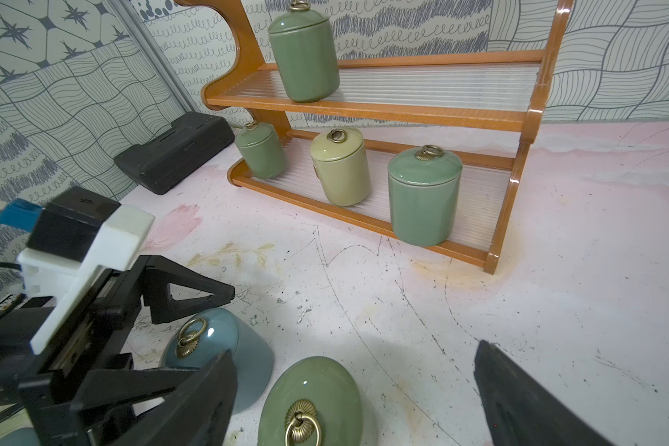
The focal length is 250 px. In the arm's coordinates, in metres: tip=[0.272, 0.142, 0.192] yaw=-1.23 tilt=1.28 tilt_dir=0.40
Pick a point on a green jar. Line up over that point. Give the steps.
Green jar: at (259, 145)
Where the gripper would land: (396, 440)
Gap right in the image: about -0.188 m
Gap up in the image: about 0.365 m
Image right, in the arm's axes = (cos(yaw), sin(yaw)) = (cos(-1.23), sin(-1.23)) = (0.334, -0.942)
Image up, in the arm's axes = (-sin(yaw), cos(yaw)) = (0.942, 0.334)
Move = gap right * image right + gap up * image up = -0.188 * (0.334, -0.942) + 0.365 * (0.942, 0.334) = (0.281, 0.299) m
Target = tip + move = (0.272, 0.142) + (0.281, 0.299) = (0.553, 0.441) m
Distance to move = sqrt(0.281^2 + 0.299^2) = 0.410 m
Lined up already (within 0.02 m)? 0.410 >= 0.02, so no
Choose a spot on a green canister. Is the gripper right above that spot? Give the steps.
Green canister: at (338, 154)
Where the gripper would land: (396, 440)
Gap right in the image: about -0.036 m
Gap up in the image: about 0.263 m
Image right, in the arm's axes = (cos(yaw), sin(yaw)) = (cos(-1.23), sin(-1.23)) = (0.334, -0.942)
Image up, in the arm's axes = (-sin(yaw), cos(yaw)) = (0.942, 0.334)
Move = gap right * image right + gap up * image up = -0.036 * (0.334, -0.942) + 0.263 * (0.942, 0.334) = (0.236, 0.122) m
Target = tip + move = (0.272, 0.142) + (0.236, 0.122) = (0.508, 0.264) m
Distance to move = sqrt(0.236^2 + 0.122^2) = 0.266 m
Lined up (within 0.02 m)? 0.266 >= 0.02, so no
